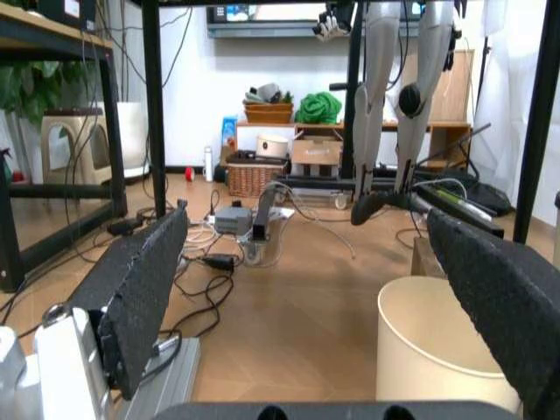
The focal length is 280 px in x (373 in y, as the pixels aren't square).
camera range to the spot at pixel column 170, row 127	101.7 in
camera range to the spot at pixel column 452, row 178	74.3 in
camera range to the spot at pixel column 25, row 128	83.6 in
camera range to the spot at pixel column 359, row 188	43.7 in
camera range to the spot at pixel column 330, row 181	71.2 in
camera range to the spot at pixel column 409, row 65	86.8 in
